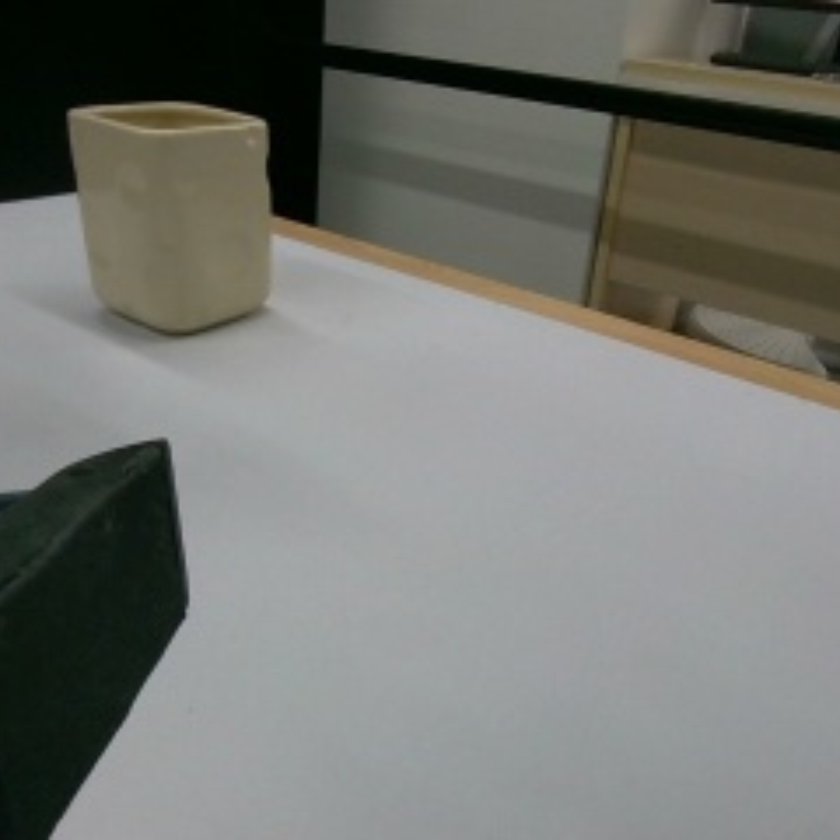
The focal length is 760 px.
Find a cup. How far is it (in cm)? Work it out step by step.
Pixel: (166, 155)
Opposite edges: (82, 217), (267, 217)
Span in pixels = 267 - 82 = 185 px
Physical span: about 9.6 cm
Depth = focal length * physical span / span in pixels = 760 * 9.6 / 185 = 39.4 cm
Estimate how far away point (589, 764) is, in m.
0.197
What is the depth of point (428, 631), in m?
0.235
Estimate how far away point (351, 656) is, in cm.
22.3
